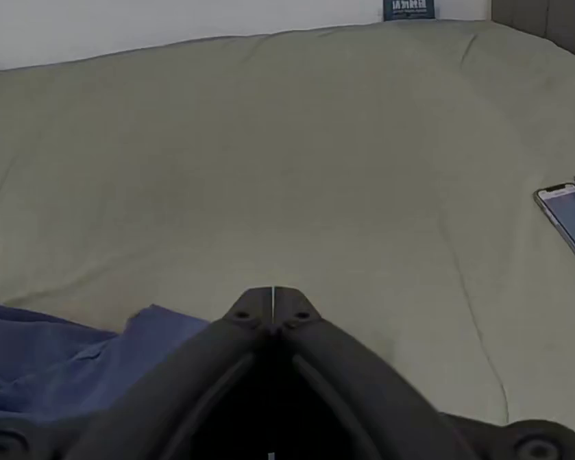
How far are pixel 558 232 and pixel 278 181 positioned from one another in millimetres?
345

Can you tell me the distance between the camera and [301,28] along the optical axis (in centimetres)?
110.2

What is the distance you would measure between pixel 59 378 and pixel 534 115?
27.55 inches

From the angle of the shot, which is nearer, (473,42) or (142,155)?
(142,155)

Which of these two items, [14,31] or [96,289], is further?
[14,31]

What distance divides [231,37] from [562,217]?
997 millimetres

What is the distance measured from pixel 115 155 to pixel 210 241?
26.2 centimetres

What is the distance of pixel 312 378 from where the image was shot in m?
0.079

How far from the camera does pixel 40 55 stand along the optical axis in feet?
3.595

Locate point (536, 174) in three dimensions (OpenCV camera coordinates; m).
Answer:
(0.328, -0.054, 0.445)

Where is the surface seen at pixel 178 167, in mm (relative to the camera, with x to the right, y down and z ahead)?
(-153, -83, 527)

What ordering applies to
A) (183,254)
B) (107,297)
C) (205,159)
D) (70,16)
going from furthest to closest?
(70,16) > (205,159) > (183,254) > (107,297)

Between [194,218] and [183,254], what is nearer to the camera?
[183,254]

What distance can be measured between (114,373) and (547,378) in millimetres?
341

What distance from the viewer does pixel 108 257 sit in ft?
1.338

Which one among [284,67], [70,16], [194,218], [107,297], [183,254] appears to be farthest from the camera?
[70,16]

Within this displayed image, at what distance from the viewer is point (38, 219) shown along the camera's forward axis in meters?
0.454

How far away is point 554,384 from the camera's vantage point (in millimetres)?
269

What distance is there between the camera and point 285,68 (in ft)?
2.595

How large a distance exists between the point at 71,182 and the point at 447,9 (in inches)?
47.64

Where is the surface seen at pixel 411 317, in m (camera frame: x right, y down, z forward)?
(0.109, 0.083, 0.340)

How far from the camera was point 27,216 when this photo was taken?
1.502ft

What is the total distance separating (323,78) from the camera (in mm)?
729
